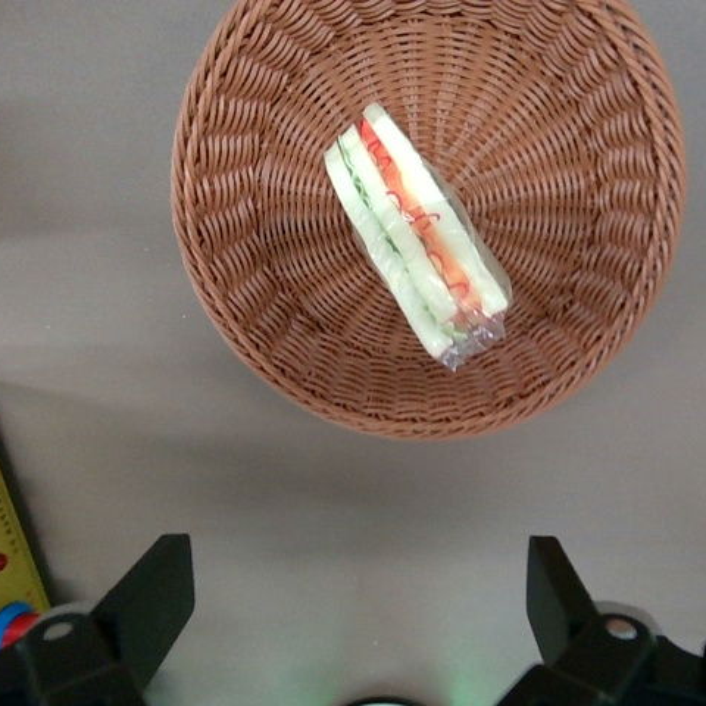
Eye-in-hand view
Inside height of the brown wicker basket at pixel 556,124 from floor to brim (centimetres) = 4.3
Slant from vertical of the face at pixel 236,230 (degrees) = 30
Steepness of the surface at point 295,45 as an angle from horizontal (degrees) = 63
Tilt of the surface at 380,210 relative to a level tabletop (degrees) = 47
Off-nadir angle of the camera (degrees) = 24
